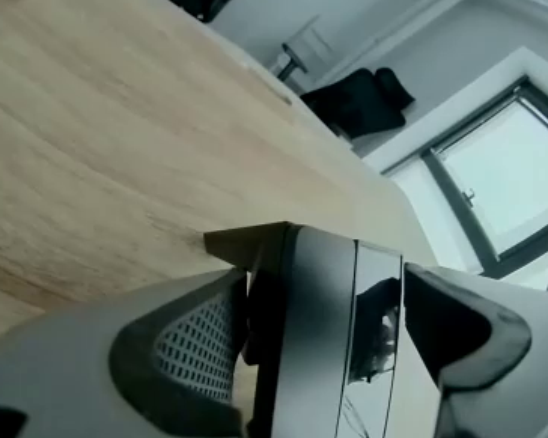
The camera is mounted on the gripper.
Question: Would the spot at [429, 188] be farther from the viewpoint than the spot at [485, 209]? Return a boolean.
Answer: true

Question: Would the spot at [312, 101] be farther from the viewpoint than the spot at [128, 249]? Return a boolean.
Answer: true

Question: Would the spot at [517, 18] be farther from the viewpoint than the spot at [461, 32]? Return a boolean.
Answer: false

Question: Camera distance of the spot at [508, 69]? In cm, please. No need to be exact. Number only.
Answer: 72

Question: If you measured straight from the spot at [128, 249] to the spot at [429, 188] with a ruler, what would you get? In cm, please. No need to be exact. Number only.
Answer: 159

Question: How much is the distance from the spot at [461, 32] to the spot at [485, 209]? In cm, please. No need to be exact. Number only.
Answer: 129

